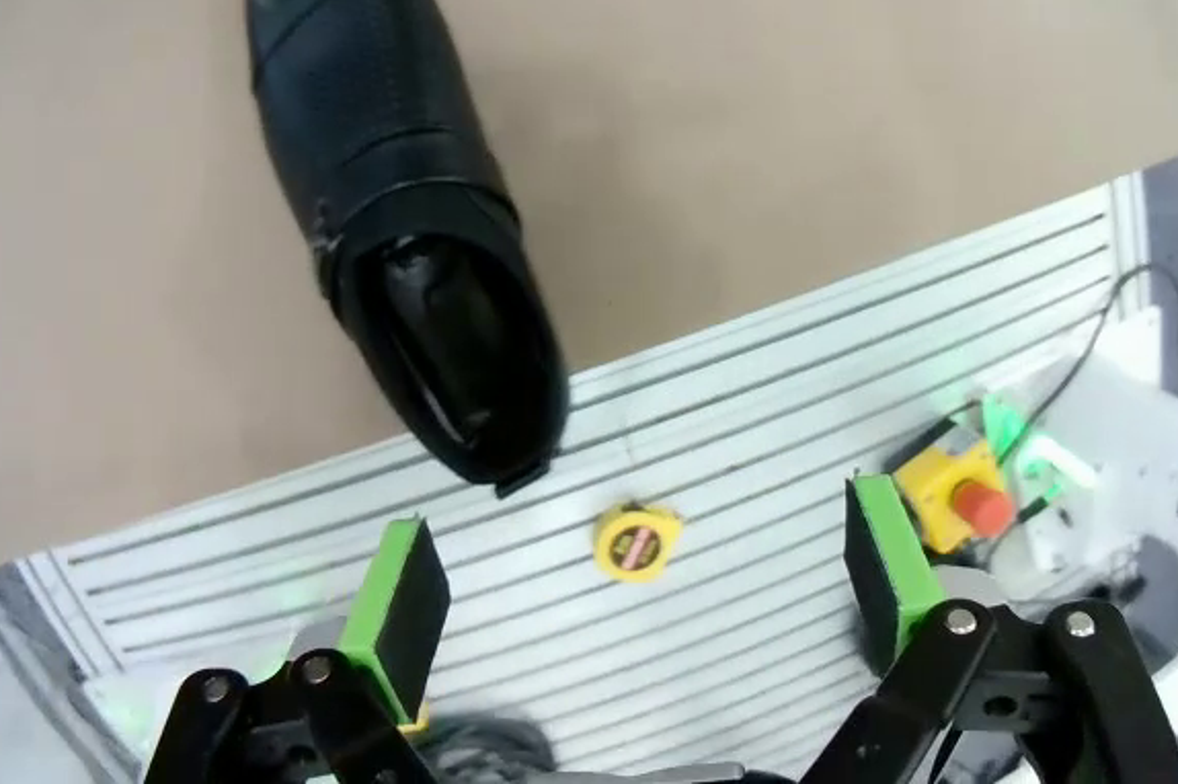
**Question:** If this photo were rotated a quarter turn counterclockwise, would the red stop button at (961, 497) end up above or below the yellow tape measure?
Options: below | above
**Answer:** above

**Question:** Which side of the red stop button at (961, 497), left or right from the camera's view, can a gripper come in from sideways with no risk of bumping the yellow tape measure?
Options: right | left
**Answer:** right

